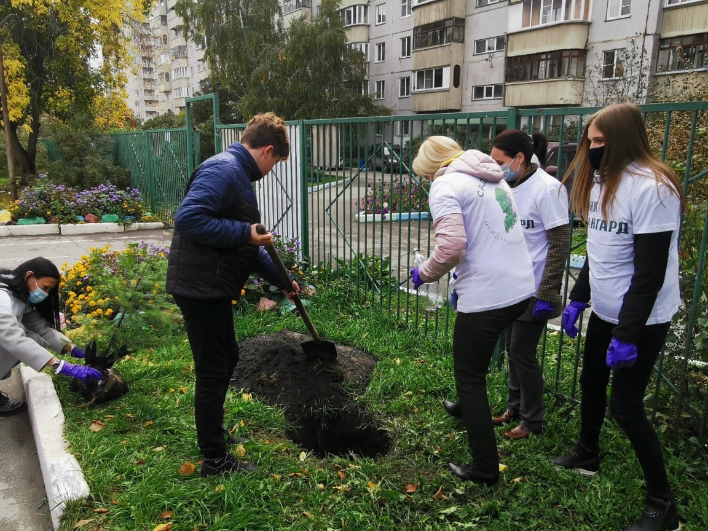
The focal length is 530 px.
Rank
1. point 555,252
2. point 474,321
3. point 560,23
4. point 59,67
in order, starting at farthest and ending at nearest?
1. point 560,23
2. point 59,67
3. point 555,252
4. point 474,321

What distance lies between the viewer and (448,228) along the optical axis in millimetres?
2383

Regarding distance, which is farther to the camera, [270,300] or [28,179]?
[28,179]

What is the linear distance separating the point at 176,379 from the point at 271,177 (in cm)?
358

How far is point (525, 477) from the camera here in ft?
9.20

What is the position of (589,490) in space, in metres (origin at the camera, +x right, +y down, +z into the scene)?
(1.17, 1.12, 2.65)

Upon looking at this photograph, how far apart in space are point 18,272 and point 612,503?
370cm

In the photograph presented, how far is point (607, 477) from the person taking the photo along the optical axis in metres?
2.75

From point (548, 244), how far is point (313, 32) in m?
27.9

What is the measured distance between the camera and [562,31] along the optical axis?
2259 cm

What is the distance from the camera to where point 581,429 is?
282 centimetres

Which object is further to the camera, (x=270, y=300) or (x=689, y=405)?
(x=270, y=300)

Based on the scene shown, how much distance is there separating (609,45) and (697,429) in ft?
77.1

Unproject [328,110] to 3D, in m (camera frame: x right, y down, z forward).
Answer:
(-1.42, -8.60, 29.53)

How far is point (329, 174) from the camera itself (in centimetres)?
579

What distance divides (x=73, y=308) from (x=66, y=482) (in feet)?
5.98

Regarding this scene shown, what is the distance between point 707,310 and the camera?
2777mm

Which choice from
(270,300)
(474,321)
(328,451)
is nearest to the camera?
(474,321)

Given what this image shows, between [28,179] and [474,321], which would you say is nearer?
[474,321]

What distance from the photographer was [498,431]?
322 cm

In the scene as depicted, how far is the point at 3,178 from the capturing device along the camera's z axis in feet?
66.7

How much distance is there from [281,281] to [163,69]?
67.4m

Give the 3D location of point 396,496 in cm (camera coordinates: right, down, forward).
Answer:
(21, 115, 265)
